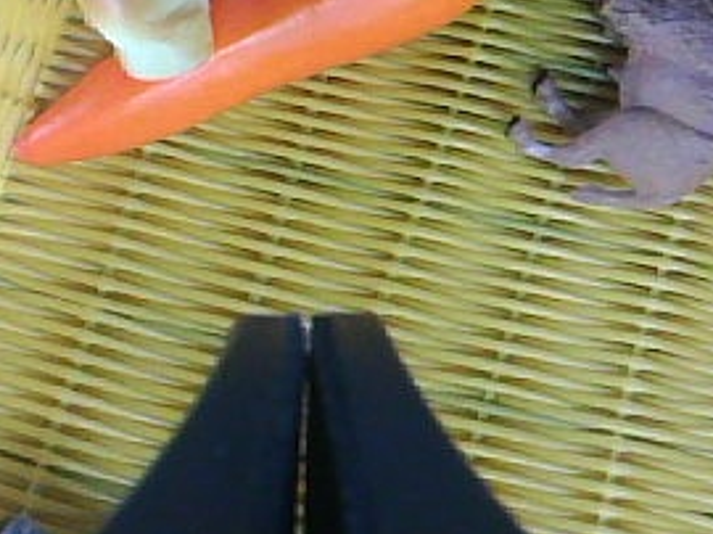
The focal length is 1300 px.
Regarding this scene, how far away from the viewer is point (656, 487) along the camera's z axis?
13.85 inches

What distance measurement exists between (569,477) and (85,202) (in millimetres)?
148

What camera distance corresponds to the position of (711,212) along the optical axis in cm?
36.1

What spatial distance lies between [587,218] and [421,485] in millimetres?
283

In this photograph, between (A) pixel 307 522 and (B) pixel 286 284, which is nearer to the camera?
(A) pixel 307 522

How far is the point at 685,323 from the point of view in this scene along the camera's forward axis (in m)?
0.36

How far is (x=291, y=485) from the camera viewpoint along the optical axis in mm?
90

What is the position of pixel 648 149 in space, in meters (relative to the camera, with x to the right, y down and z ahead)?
(0.077, -0.031, 0.344)

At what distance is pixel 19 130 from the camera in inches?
13.87

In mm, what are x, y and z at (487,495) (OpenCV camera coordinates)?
(8, 14, 85)

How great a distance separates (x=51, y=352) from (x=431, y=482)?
10.99 inches

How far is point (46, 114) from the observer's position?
34.8cm

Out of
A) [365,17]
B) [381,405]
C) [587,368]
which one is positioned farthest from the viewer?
[587,368]

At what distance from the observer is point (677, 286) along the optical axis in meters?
0.36

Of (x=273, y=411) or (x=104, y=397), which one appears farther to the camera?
(x=104, y=397)

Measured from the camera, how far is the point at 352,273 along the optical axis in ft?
1.17

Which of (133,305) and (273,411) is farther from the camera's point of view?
(133,305)

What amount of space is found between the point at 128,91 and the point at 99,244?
4.6 centimetres

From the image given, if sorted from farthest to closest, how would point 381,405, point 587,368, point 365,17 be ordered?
point 587,368
point 365,17
point 381,405

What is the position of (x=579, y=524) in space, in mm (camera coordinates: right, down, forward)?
(57, 65, 350)

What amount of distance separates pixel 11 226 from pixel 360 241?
0.10m

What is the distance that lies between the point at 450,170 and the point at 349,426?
0.27 metres

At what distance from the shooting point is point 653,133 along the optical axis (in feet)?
1.12
